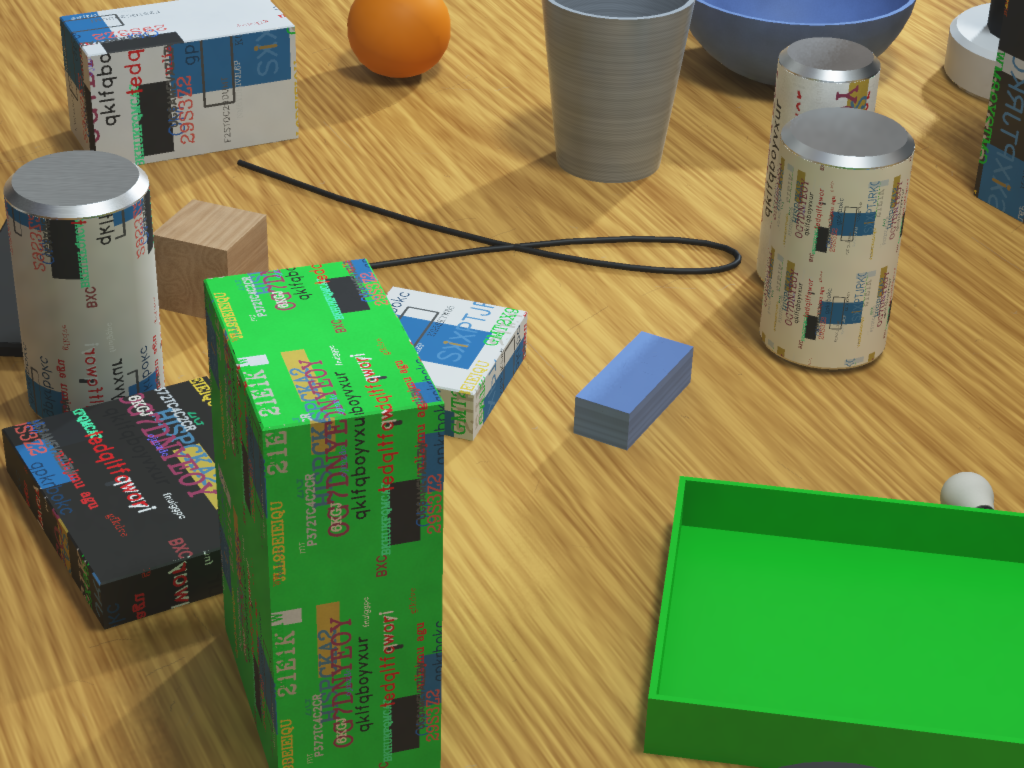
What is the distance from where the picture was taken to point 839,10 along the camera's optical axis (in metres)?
1.390

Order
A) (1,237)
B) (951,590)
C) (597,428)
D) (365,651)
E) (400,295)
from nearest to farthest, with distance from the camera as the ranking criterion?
(365,651), (951,590), (597,428), (400,295), (1,237)

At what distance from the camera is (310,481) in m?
0.676

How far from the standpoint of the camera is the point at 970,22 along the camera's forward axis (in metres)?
1.345

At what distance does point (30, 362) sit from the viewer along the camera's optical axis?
94.5 cm

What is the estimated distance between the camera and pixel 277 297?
2.407 feet

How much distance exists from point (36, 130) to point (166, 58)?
0.119m

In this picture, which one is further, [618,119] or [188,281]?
[618,119]

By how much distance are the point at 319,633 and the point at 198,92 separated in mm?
566

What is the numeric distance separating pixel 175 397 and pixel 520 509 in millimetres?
173

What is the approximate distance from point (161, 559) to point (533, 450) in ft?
0.666

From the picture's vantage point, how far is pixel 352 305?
73.0 cm

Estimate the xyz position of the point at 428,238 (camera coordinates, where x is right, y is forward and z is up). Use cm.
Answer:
(-4.8, 113.5, 8.3)

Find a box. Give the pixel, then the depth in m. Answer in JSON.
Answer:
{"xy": [180, 78], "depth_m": 1.188}

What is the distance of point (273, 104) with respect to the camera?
1223 mm

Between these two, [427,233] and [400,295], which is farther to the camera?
[427,233]

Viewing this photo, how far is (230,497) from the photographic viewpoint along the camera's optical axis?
759mm

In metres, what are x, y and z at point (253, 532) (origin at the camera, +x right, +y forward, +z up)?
(-0.093, 0.713, -0.053)
